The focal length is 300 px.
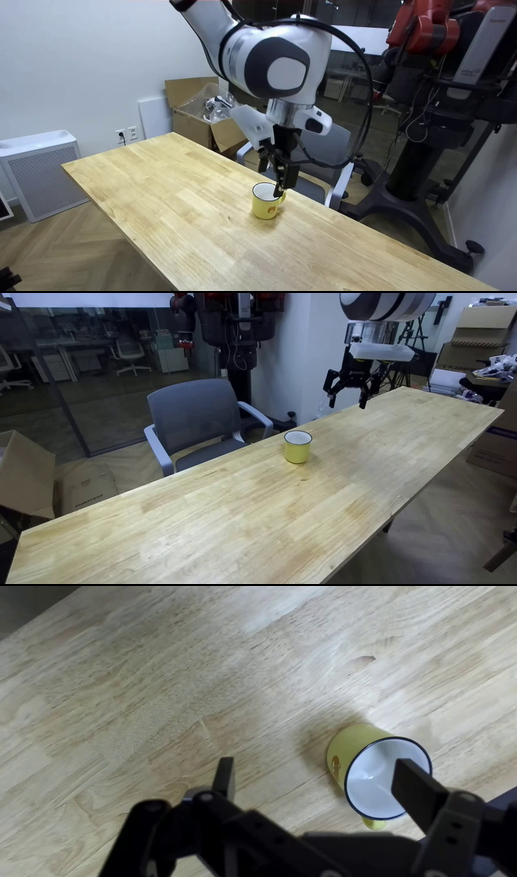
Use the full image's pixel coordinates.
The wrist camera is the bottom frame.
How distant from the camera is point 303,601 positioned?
1.119 feet

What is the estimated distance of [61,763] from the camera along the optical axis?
0.368m

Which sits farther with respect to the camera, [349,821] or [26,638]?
[349,821]

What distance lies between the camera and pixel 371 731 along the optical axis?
0.339m

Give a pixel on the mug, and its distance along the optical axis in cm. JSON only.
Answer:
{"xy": [355, 743], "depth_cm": 32.1}

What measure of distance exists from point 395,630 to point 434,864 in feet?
1.139

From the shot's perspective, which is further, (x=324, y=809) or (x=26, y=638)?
(x=324, y=809)

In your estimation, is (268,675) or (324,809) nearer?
(268,675)

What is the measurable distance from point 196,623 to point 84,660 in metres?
0.135

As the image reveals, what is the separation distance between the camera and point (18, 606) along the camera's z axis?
13.61 inches

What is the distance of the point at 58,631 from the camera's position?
329mm

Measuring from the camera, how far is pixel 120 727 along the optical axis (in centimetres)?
36.3

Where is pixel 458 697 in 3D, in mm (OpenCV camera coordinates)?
(260, -47, 388)

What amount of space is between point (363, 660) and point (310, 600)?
9.7 centimetres

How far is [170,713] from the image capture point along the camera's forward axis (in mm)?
363

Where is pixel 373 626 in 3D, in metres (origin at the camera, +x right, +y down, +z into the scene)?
(0.137, -0.128, 0.355)

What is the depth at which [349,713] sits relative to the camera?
1.252ft

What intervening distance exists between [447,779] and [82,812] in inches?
19.66
